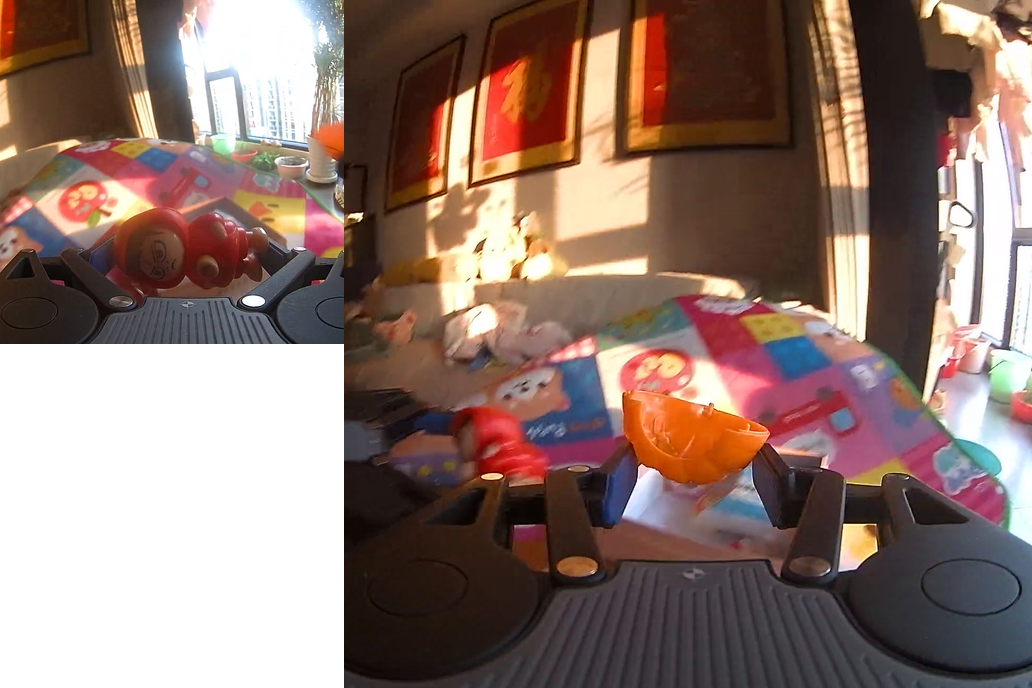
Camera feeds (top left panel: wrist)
The colourful play mat near (132, 176) or the wooden box near (228, 209), farther from camera?
The colourful play mat.

The spot at pixel (121, 93) or the spot at pixel (263, 87), farther from camera?
The spot at pixel (263, 87).

The spot at pixel (38, 188) or the spot at pixel (267, 114), farther from camera?
The spot at pixel (267, 114).

The spot at pixel (216, 46) or the spot at pixel (279, 88), farther from camera?
The spot at pixel (216, 46).

